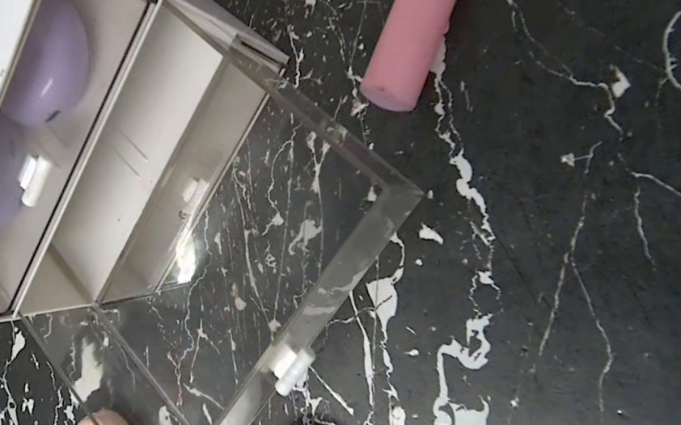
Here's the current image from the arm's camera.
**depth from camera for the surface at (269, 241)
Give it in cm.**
28.7 centimeters

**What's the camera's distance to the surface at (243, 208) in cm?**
29.4 centimeters

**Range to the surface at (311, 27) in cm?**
27.9 centimeters

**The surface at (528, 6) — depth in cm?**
24.1 centimeters

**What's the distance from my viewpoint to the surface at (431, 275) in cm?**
25.5 centimeters

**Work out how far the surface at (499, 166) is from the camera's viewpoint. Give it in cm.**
24.4 centimeters

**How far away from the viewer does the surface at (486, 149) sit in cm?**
24.6 centimeters

